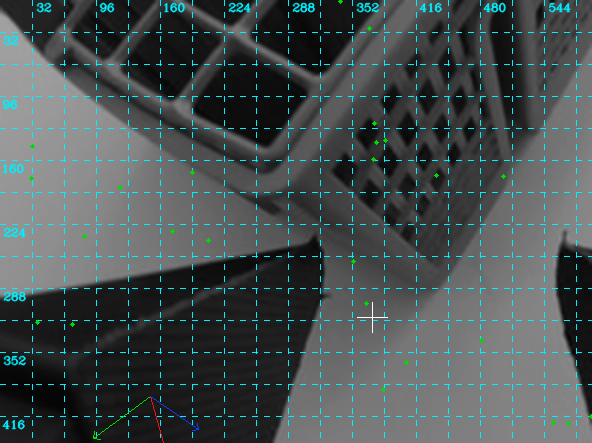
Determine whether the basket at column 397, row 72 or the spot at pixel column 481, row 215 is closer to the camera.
The basket at column 397, row 72 sits closer.
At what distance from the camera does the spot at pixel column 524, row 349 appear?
Estimated at 16.7 cm.
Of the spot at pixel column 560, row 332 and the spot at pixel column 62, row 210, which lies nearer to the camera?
It's the spot at pixel column 560, row 332.
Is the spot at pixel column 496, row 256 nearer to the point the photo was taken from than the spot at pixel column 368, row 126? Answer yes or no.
no
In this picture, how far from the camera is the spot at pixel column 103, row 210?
I'd estimate 25.1 cm.
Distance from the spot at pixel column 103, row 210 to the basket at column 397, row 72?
Just about 19.7 cm.
